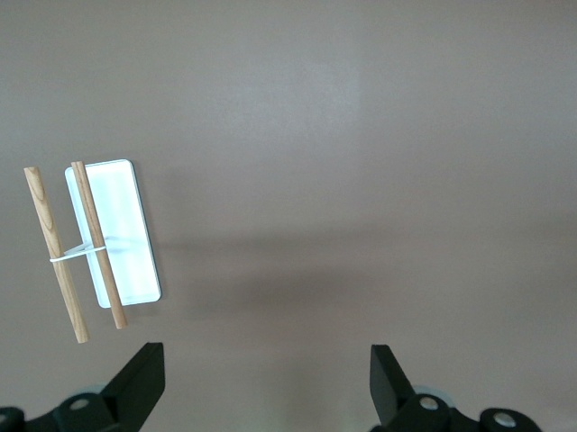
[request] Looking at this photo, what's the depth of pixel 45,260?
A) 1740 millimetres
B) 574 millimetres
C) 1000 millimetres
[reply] B) 574 millimetres
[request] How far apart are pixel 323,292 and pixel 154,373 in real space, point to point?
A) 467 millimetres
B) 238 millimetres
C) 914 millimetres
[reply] A) 467 millimetres
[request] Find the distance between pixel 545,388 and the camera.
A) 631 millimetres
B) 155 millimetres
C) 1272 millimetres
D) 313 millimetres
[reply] A) 631 millimetres
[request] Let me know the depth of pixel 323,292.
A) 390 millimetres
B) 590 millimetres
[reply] B) 590 millimetres
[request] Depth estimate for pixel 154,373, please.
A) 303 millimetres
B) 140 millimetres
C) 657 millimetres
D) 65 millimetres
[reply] B) 140 millimetres
